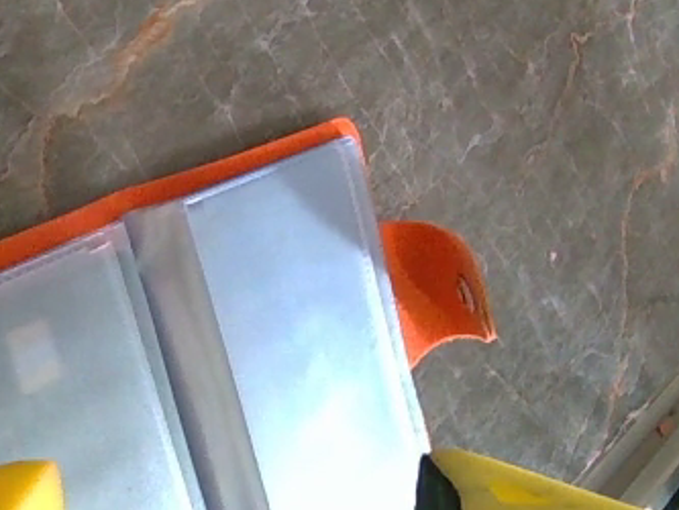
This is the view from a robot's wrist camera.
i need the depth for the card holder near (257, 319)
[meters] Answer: 0.169
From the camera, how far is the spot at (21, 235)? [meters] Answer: 0.140
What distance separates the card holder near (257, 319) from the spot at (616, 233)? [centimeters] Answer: 19.5
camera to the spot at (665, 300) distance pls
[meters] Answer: 0.349
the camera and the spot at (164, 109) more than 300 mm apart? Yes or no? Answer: No.
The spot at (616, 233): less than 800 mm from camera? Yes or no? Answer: Yes.
